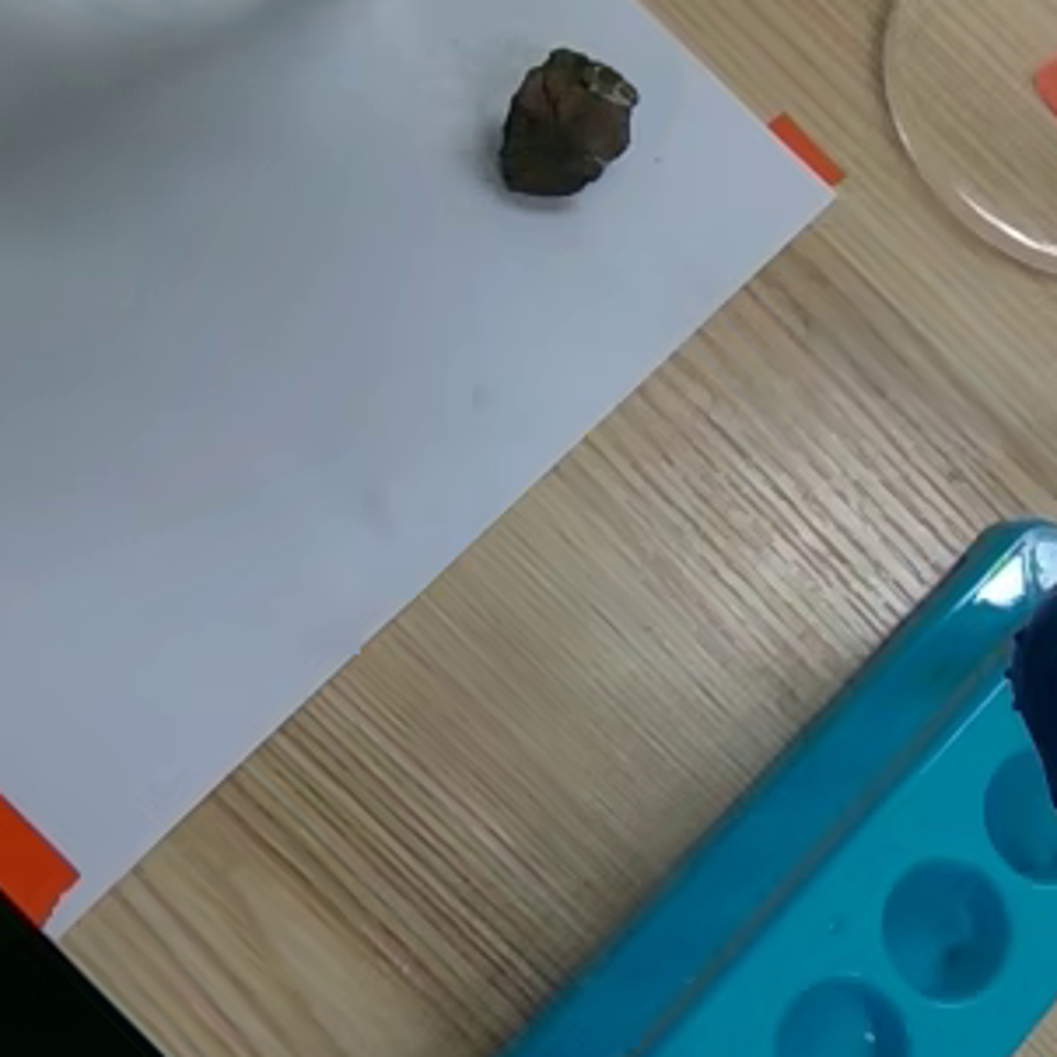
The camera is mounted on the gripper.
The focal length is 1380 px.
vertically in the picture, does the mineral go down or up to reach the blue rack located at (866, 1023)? down
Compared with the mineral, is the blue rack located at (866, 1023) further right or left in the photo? right
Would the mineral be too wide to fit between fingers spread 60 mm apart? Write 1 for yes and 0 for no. 0
